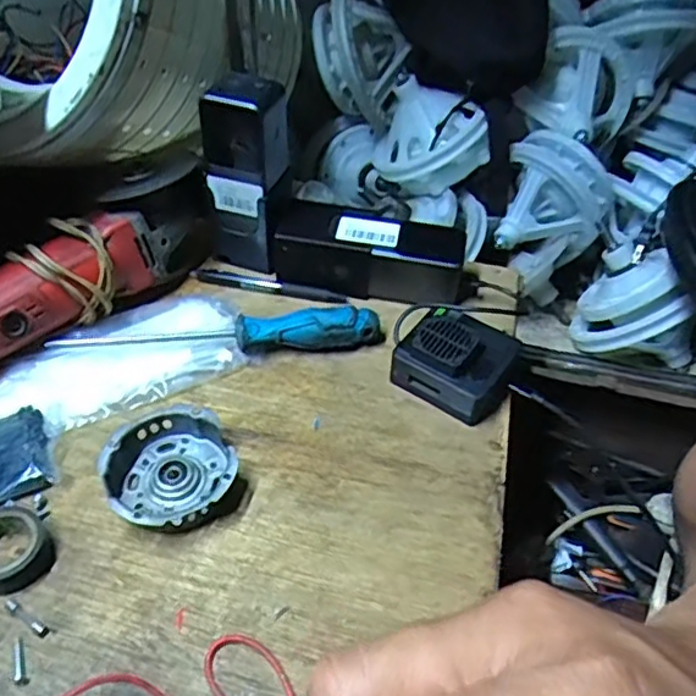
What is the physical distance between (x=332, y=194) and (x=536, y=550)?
444mm

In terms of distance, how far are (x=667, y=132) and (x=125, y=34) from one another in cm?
63.6

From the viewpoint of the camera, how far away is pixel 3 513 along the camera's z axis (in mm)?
429

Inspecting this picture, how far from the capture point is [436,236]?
1.929 feet

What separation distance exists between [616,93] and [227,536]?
2.095ft

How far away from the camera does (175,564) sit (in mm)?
434

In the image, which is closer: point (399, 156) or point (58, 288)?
point (58, 288)

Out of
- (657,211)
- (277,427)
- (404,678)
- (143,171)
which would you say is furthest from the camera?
(657,211)

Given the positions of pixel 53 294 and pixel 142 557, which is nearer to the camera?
pixel 142 557

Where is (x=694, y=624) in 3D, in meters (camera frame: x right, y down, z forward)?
(0.102, 0.082, 0.206)

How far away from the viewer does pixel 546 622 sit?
0.529ft

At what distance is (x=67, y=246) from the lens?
0.53 meters

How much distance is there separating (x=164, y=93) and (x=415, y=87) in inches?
11.44

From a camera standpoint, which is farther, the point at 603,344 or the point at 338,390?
the point at 603,344

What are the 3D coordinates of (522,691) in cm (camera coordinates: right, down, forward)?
(3.6, 7.0, 14.3)

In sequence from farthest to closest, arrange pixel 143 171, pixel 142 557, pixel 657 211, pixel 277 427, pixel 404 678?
pixel 657 211 → pixel 143 171 → pixel 277 427 → pixel 142 557 → pixel 404 678

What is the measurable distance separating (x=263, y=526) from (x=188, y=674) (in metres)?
0.10

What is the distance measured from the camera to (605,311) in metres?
0.73

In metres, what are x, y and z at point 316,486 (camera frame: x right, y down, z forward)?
(-0.021, 0.094, 0.475)

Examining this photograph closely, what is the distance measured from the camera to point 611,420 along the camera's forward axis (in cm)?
71.2

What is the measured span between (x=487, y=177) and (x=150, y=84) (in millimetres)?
387

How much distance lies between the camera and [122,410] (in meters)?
0.51

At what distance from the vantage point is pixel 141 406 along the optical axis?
1.691ft
